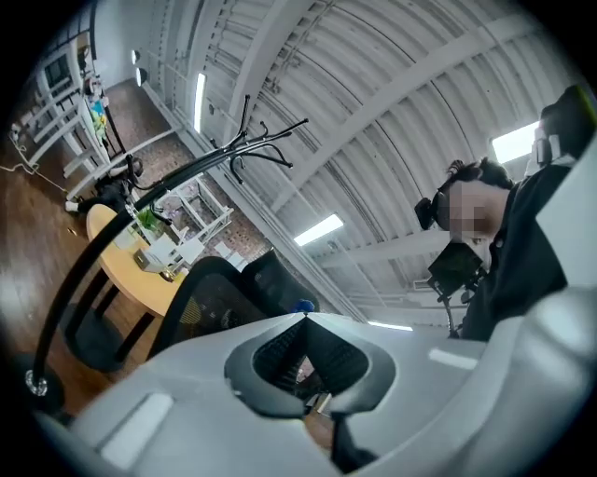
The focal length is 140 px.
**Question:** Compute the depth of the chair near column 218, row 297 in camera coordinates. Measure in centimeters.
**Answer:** The chair near column 218, row 297 lies at roughly 32.0 cm from the camera.

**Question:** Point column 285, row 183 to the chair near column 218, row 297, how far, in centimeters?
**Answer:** The segment joining point column 285, row 183 and the chair near column 218, row 297 has a length of 257.3 cm.

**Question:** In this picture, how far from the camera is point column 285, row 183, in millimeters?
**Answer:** In this image, the depth of point column 285, row 183 is roughly 2559 mm.

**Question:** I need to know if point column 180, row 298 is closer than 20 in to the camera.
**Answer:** yes

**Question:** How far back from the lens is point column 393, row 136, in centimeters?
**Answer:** From where the picture was taken, point column 393, row 136 is about 118.1 cm away.

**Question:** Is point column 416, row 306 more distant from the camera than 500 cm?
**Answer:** no

